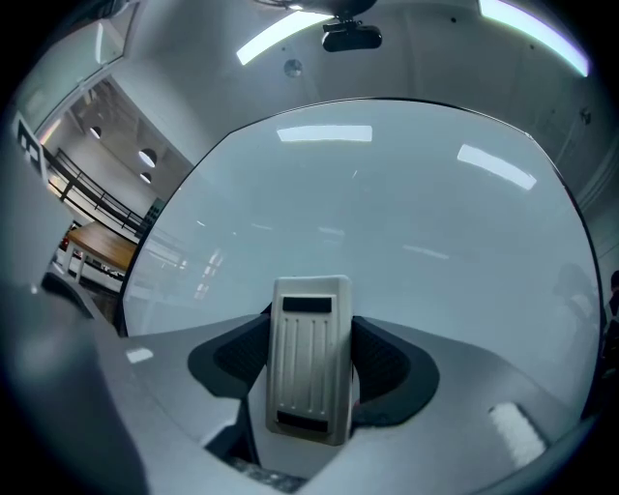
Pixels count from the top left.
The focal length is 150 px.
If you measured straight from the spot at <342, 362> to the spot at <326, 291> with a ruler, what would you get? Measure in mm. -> 46
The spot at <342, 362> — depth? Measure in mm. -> 74
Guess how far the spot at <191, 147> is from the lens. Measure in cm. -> 175.8
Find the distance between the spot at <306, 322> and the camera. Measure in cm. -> 8.4
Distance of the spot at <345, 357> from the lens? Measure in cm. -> 7.5
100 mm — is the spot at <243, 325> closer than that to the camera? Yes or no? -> yes
